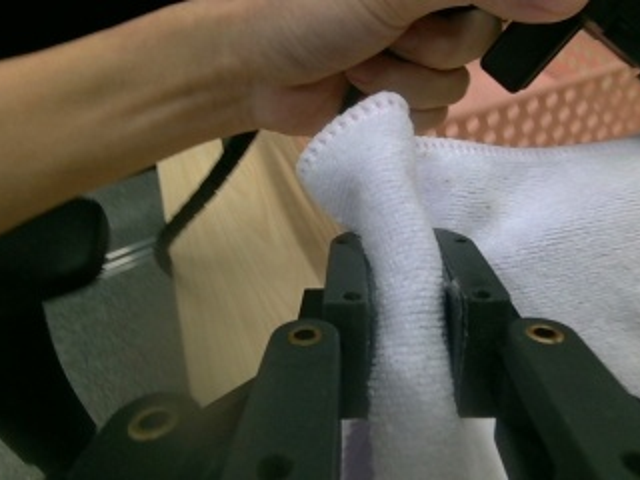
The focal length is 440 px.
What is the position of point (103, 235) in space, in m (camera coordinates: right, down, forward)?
(-0.145, -0.003, 0.306)

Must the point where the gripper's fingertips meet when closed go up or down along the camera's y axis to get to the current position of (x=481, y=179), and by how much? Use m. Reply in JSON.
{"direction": "up", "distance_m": 0.024}

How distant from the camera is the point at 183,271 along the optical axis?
1.053ft

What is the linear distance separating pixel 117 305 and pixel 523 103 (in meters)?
1.207

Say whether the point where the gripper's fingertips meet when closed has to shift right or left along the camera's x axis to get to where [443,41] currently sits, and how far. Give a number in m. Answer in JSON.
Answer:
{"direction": "right", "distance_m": 0.024}

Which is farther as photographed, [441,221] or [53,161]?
[53,161]

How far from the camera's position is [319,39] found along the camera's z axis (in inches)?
5.70

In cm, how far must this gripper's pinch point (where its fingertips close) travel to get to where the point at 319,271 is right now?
18.9

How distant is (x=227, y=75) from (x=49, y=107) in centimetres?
7.2

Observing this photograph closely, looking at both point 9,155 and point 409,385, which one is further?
point 9,155

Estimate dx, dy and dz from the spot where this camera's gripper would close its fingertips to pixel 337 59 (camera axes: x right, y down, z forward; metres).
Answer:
(-0.013, -0.069, 0.040)

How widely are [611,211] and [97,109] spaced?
18.4 centimetres

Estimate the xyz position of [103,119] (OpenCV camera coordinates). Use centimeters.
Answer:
(-8.6, -4.8, 18.1)

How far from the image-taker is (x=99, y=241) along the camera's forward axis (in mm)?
300

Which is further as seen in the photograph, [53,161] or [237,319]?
[237,319]

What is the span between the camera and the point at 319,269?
0.300m

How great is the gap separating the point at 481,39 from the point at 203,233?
0.254m

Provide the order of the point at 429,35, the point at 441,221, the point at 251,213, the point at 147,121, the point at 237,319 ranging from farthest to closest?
1. the point at 251,213
2. the point at 237,319
3. the point at 147,121
4. the point at 429,35
5. the point at 441,221

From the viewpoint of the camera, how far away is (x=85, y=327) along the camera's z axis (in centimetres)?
119.7

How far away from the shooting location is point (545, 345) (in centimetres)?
6.4

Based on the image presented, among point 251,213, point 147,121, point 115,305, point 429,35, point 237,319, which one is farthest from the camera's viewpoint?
point 115,305

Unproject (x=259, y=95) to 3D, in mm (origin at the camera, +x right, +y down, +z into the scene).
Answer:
(-24, -57, 174)

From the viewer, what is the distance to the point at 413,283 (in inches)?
3.35

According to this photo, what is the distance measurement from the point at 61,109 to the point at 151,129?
34mm

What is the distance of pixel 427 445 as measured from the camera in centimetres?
8.0

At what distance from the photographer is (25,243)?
0.293 metres

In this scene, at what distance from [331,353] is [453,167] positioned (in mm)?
81
